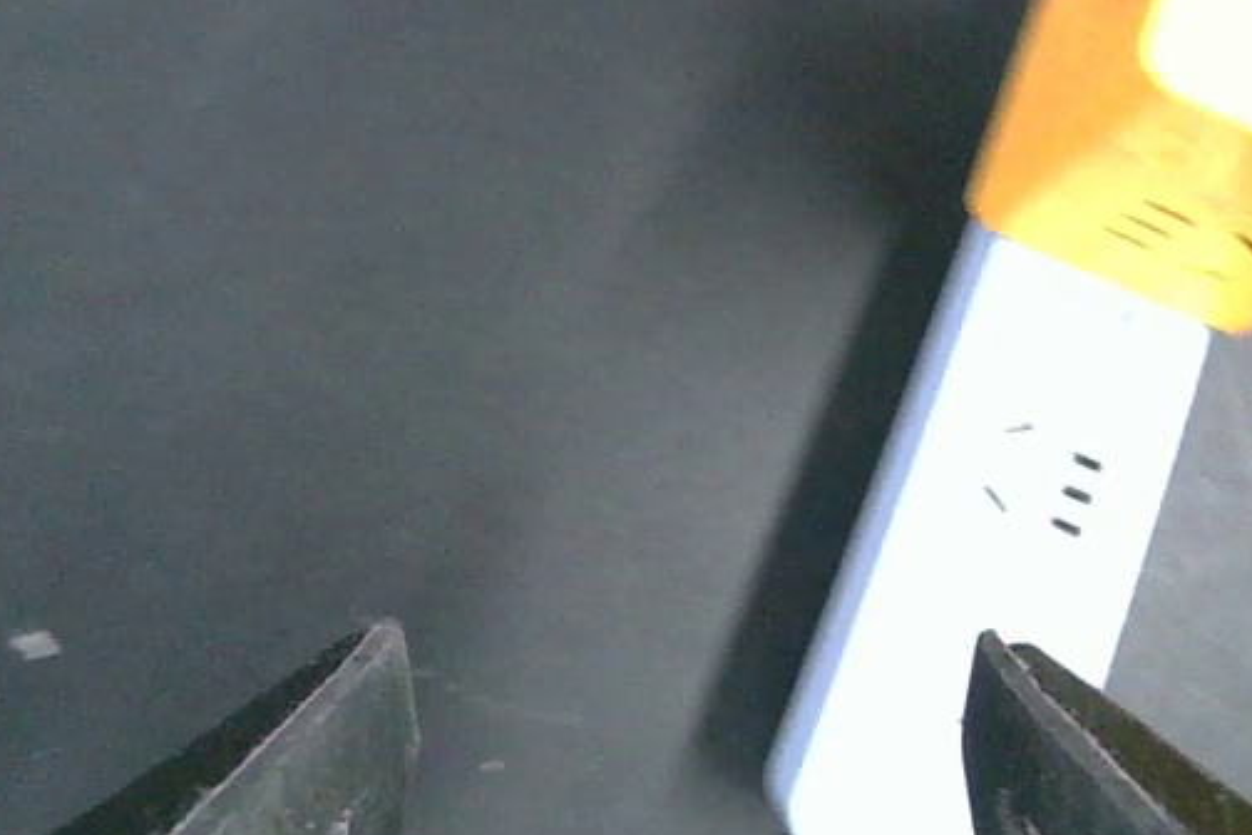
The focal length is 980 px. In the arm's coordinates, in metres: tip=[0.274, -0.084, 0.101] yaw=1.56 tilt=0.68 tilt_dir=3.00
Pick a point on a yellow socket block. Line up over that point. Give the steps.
Yellow socket block: at (1233, 127)
Going straight down, the gripper lands at: (640, 640)
Error right in the image ≈ 0.074 m
Error up in the image ≈ 0.071 m
Image right, in the arm's axes = (cos(yaw), sin(yaw)) = (cos(1.56), sin(1.56)) = (0.011, 1.000)
Image up, in the arm's axes = (-sin(yaw), cos(yaw)) = (-1.000, 0.011)
Move = error right × image right + error up × image up = 0.074 × (0.011, 1.000) + 0.071 × (-1.000, 0.011) = (-0.070, 0.075) m
Target = tip + move = (0.274, -0.084) + (-0.070, 0.075) = (0.204, -0.009) m
Distance to move = √((-0.070)² + 0.075²) = 0.103 m
Lined up before the move (within 0.02 m)? 0.103 ≥ 0.02, so no
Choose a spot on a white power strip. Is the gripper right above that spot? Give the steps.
White power strip: at (1027, 460)
Going straight down, the gripper lands at: (640, 640)
Error right in the image ≈ 0.068 m
Error up in the image ≈ 0.033 m
Image right, in the arm's axes = (cos(yaw), sin(yaw)) = (cos(1.56), sin(1.56)) = (0.011, 1.000)
Image up, in the arm's axes = (-sin(yaw), cos(yaw)) = (-1.000, 0.011)
Move = error right × image right + error up × image up = 0.068 × (0.011, 1.000) + 0.033 × (-1.000, 0.011) = (-0.032, 0.068) m
Target = tip + move = (0.274, -0.084) + (-0.032, 0.068) = (0.242, -0.016) m
Distance to move = √((-0.032)² + 0.068²) = 0.075 m
Lined up (within 0.02 m)? 0.075 ≥ 0.02, so no
